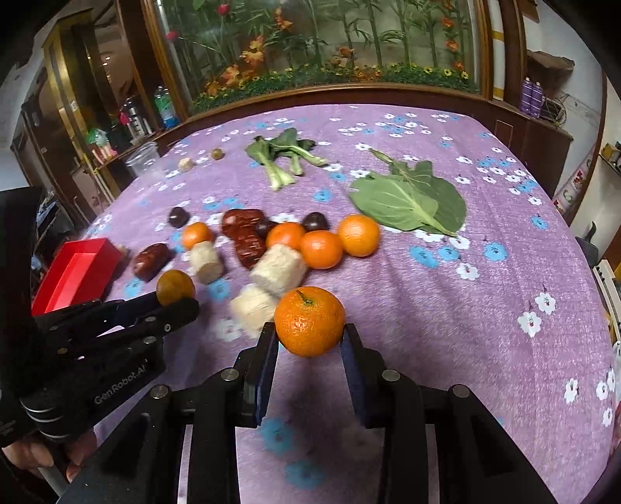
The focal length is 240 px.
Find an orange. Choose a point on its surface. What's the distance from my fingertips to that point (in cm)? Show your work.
Where the fingertips would meet: pixel (309, 333), depth ≈ 12.9 cm
Orange: pixel (309, 315), depth ≈ 10.7 cm
Forward = object depth - fingertip depth = 10.7 - 12.9 = -2.2 cm
Right of the fingertips ≈ 0.0 cm
Down from the fingertips ≈ -1.5 cm
Straight-line distance = sqrt(forward^2 + right^2 + down^2) = sqrt((-2.2)^2 + 0.0^2 + (-1.5)^2) = 2.7 cm
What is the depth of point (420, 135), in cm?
34.9
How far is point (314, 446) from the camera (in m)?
0.110
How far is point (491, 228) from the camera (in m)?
0.188
